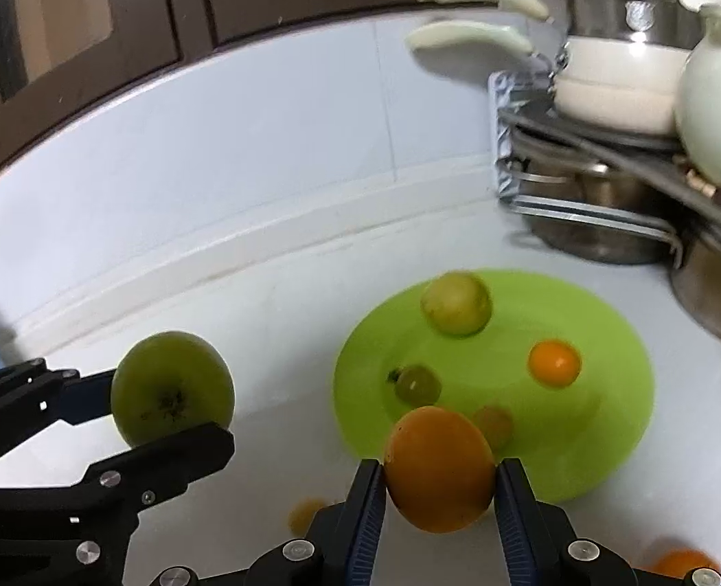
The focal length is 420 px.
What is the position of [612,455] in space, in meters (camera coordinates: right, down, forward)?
(0.139, 0.089, 0.193)

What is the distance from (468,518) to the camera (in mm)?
100

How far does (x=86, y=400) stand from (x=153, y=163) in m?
0.364

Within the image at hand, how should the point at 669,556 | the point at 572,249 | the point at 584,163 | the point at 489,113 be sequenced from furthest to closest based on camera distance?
the point at 489,113, the point at 572,249, the point at 584,163, the point at 669,556

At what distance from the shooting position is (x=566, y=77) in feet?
1.071

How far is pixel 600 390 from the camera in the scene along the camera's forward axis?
24.0 cm

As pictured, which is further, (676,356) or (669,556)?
(676,356)

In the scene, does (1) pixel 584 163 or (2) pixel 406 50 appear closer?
(1) pixel 584 163

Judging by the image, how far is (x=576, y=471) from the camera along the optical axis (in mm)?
194

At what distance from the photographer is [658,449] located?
20.2 centimetres

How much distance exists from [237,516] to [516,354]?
0.741ft

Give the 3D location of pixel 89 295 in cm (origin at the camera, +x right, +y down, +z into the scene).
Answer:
(-35.9, -1.1, 47.5)

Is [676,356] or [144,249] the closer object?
[676,356]

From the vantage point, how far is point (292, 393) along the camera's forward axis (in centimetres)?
31.7

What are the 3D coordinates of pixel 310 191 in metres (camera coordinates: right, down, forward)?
(-0.062, -0.120, 0.491)

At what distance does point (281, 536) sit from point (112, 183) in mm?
421

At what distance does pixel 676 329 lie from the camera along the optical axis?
0.278 meters

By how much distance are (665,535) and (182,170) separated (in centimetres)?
53.9

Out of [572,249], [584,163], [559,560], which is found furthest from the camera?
[572,249]

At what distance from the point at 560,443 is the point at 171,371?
0.212 metres

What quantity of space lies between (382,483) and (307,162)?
1.384 ft

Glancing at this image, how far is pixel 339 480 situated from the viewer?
0.245m

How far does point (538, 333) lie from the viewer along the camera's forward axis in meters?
0.303
